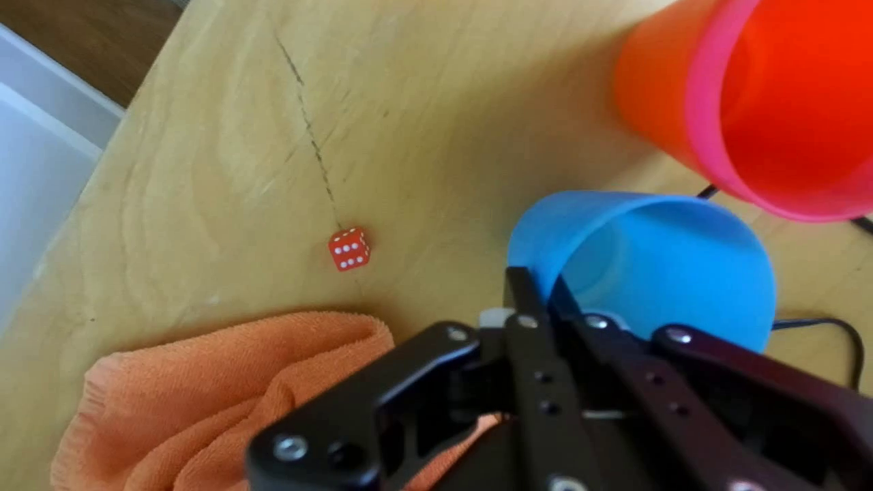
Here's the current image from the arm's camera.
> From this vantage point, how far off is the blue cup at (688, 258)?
The blue cup at (688, 258) sits about 18.6 centimeters away.
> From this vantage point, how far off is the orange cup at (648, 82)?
The orange cup at (648, 82) sits about 18.2 centimeters away.
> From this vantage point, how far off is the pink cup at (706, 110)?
The pink cup at (706, 110) sits about 14.0 centimeters away.
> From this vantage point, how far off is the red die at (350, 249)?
The red die at (350, 249) sits about 23.2 centimeters away.
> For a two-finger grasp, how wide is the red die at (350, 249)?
That'd be about 1.8 centimeters.
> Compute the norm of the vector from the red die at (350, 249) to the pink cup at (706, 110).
roughly 15.3 centimeters
